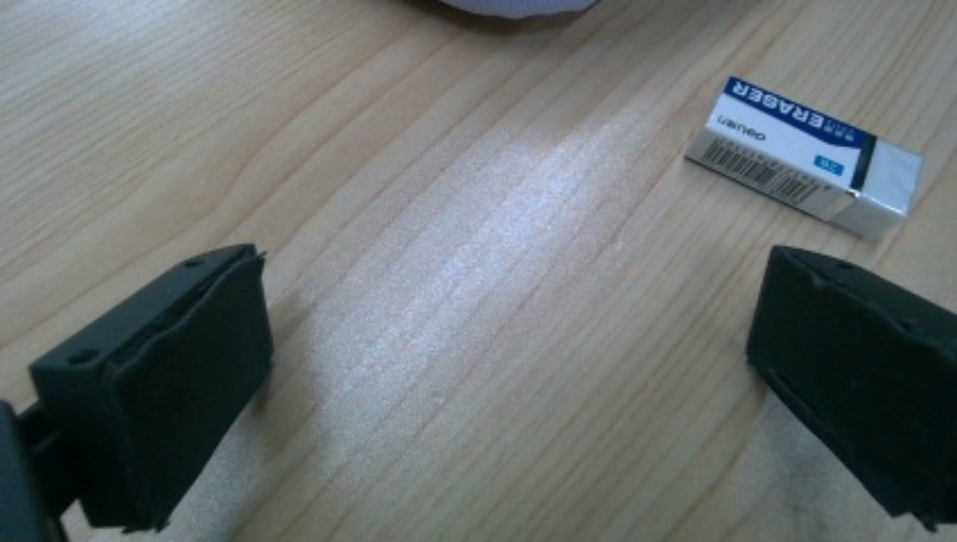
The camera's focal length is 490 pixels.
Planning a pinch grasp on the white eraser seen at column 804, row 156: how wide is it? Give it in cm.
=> 2 centimetres
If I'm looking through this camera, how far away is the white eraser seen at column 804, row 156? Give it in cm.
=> 10 centimetres
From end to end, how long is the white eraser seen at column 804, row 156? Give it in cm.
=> 4 centimetres
